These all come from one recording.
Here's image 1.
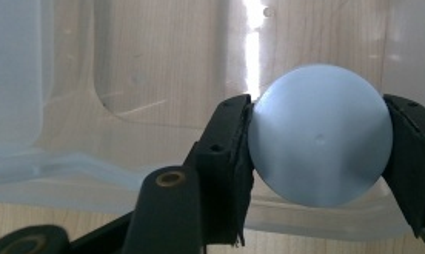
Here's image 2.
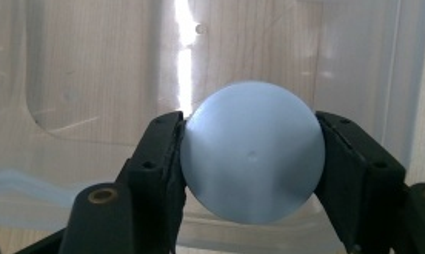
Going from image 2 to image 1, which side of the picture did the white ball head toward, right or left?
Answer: right
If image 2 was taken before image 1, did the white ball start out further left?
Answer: yes
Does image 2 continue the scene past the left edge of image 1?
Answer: no
